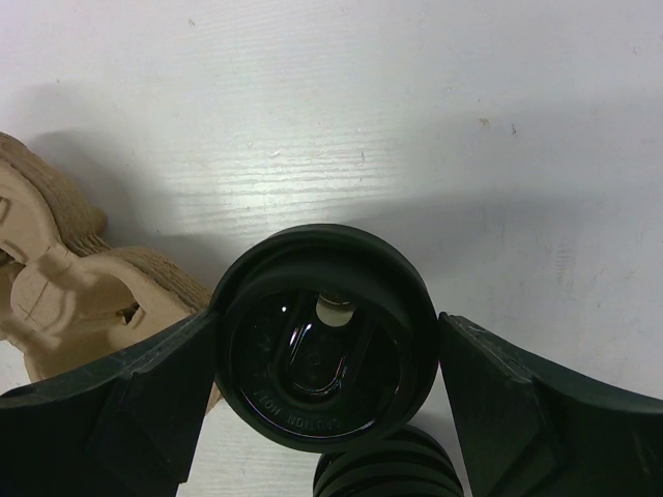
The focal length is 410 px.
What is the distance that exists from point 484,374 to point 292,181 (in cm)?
18.0

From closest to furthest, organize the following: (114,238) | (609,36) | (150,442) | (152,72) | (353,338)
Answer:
(150,442) → (353,338) → (609,36) → (152,72) → (114,238)

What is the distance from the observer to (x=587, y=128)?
22.0cm

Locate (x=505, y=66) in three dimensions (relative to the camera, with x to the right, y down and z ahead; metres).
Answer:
(0.096, -0.099, 0.221)

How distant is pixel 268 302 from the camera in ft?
0.456

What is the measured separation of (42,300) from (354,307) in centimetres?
17.8

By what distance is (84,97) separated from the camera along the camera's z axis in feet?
0.857

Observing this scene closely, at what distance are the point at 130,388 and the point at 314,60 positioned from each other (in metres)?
0.210

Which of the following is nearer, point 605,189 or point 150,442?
point 150,442

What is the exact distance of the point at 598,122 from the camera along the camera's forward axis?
0.718ft

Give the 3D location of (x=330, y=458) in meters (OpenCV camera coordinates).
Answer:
(0.001, 0.129, 0.248)

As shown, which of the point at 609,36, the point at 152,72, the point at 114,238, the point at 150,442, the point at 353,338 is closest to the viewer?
the point at 150,442

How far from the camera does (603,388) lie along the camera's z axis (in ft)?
0.235

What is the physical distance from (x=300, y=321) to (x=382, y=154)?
134 mm

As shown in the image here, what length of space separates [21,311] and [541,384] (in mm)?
249

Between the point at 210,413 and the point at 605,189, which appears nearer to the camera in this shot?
the point at 605,189

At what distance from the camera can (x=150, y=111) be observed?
256 millimetres

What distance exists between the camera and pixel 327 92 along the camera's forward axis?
0.779 ft

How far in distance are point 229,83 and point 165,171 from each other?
0.229ft

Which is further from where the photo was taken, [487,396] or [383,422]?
[383,422]

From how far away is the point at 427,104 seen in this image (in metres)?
0.230

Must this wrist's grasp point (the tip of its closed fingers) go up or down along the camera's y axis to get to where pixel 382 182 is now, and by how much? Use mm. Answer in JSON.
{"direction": "up", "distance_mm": 57}

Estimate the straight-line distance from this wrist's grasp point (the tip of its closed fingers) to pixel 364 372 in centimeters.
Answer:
3.0

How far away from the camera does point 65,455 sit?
6.2 centimetres

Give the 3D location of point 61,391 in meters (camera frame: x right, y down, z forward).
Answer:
(-0.046, 0.025, 0.069)

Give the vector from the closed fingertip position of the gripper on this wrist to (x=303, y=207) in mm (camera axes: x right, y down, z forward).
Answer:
(-13, -43, 103)

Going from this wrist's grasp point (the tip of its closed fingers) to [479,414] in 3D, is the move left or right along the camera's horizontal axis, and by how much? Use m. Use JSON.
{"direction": "right", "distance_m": 0.039}
